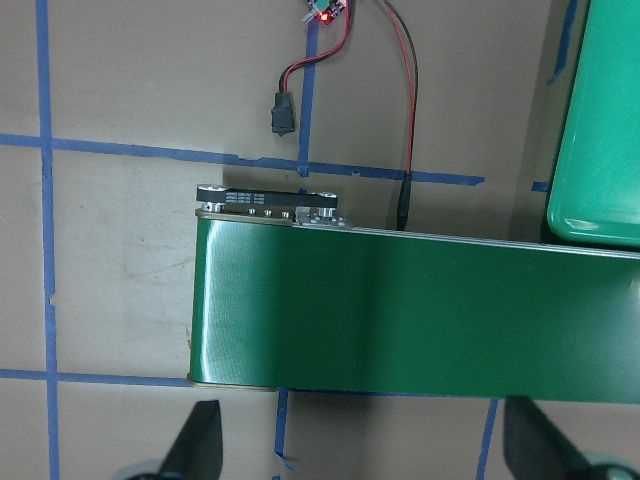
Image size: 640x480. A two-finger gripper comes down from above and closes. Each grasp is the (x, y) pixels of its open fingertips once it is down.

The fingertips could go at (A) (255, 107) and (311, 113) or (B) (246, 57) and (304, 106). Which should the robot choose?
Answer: A

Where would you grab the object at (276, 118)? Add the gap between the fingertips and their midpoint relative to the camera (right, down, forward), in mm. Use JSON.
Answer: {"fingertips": [[260, 115], [303, 111]], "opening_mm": 41, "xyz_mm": [-38, -121, 437]}

